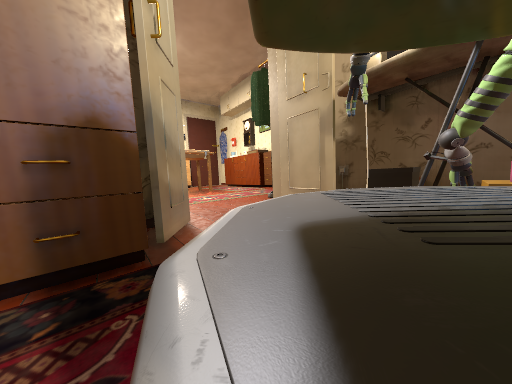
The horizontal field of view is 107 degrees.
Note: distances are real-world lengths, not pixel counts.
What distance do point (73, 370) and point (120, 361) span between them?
0.225ft

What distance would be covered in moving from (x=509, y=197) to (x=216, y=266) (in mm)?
359

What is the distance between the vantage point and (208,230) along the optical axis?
15.6 centimetres

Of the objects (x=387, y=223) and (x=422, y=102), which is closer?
(x=387, y=223)

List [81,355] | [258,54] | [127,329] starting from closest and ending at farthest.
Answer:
[81,355] < [127,329] < [258,54]

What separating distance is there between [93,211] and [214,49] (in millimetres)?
3759

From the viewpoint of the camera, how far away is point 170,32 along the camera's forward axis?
107.2 centimetres

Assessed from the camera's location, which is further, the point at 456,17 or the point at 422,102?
the point at 422,102

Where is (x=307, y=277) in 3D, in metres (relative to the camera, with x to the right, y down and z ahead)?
(0.021, 0.035, 0.078)

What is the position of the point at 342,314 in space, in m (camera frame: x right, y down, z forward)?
(0.026, 0.037, 0.057)

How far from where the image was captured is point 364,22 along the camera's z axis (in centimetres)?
24.2

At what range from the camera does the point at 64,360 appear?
12.80 inches

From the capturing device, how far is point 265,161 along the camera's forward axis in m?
4.066

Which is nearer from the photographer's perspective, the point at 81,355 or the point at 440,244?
the point at 440,244

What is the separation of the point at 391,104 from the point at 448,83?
294mm

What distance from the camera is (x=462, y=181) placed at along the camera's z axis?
2.577 ft

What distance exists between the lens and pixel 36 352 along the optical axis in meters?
0.343

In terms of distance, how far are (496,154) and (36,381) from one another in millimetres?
1873

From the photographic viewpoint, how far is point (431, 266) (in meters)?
0.082

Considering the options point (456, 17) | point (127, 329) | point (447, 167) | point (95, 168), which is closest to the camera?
point (456, 17)

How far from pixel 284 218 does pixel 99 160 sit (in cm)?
64.8

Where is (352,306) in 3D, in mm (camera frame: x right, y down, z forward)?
(30, 36, 60)

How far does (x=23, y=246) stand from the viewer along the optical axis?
19.27 inches
